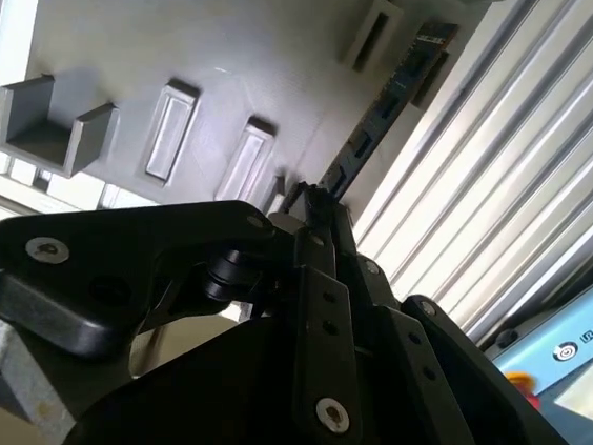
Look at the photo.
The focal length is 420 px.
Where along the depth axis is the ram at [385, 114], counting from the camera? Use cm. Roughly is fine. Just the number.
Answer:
16
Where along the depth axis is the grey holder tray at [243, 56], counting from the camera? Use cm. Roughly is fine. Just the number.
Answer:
23
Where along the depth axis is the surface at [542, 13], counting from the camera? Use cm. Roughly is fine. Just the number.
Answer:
22
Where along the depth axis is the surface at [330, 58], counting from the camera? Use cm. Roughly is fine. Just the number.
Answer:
23
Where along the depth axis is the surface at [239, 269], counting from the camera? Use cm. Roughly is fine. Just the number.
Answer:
10
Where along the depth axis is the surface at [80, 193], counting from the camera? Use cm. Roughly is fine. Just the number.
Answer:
27
